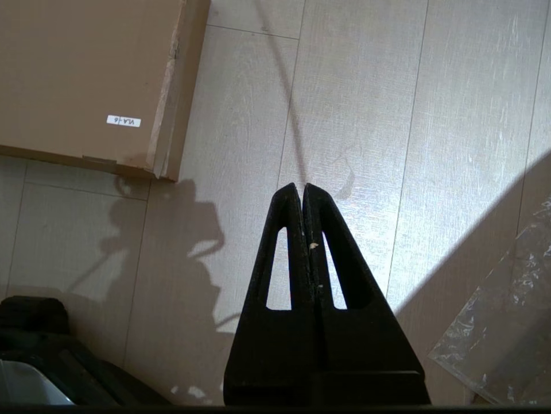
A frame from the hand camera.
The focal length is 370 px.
- camera-to-point (13, 304) distance (inches): 21.6
- point (262, 197) distance from lens (inches): 24.1
- more remote of point (248, 257) and point (96, 395): point (248, 257)
- spatial distance point (13, 304) to point (262, 197) (inches): 16.3
- point (260, 211) distance from viewpoint (inches): 24.1
- point (96, 395) / point (248, 257) distance (inches): 11.3
